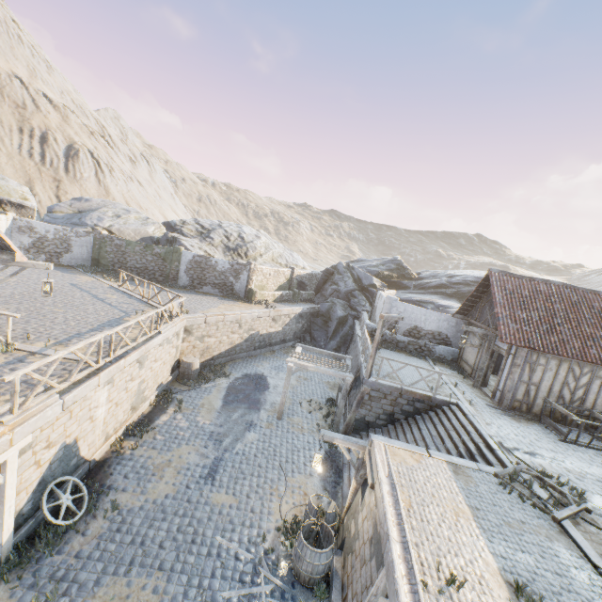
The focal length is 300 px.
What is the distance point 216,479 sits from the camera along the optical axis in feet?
34.1

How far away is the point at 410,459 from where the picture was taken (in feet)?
27.3

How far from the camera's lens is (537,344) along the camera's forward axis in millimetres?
12766

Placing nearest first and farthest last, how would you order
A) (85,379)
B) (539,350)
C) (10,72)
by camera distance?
(85,379) < (539,350) < (10,72)

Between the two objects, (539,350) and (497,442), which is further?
(539,350)

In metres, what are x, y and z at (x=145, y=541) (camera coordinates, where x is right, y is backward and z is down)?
(-4.09, -7.91, 6.32)

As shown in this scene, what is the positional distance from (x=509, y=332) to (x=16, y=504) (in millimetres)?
17113

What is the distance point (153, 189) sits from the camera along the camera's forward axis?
75.1 metres

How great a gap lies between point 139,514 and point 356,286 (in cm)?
2465

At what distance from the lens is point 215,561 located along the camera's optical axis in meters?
7.80

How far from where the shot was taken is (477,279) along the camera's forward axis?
31.6m

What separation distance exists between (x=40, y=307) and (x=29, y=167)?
40255mm

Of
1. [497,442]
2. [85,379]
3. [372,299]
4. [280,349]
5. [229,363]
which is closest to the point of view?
[85,379]

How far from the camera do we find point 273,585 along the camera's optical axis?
7.50m

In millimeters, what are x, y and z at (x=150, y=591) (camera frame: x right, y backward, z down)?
(-3446, -6871, 6624)

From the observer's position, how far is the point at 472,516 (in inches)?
265

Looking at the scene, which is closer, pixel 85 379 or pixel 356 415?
pixel 85 379

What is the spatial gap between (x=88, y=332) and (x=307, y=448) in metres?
10.2

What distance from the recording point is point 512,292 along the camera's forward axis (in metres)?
14.5

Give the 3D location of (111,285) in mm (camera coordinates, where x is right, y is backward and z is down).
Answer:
(-12771, -20281, -1046)

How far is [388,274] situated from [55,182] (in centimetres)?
4645

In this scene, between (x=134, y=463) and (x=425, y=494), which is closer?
(x=425, y=494)

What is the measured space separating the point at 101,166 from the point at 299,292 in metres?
43.2
